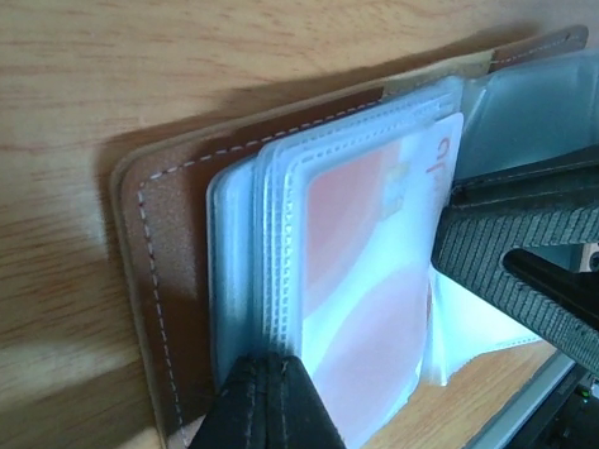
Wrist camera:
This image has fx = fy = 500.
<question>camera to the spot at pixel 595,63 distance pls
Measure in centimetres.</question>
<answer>It's about 13.2 centimetres away.</answer>
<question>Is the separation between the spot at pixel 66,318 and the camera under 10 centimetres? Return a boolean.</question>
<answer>True</answer>
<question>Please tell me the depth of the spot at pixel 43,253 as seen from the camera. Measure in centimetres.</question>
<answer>It's about 6.4 centimetres away.</answer>
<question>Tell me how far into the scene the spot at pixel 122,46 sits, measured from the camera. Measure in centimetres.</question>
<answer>The spot at pixel 122,46 sits about 6.2 centimetres away.</answer>
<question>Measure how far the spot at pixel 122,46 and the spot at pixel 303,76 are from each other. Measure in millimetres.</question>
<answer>They're about 35 millimetres apart.</answer>
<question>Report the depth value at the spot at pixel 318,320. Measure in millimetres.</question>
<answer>Depth: 96 millimetres.</answer>
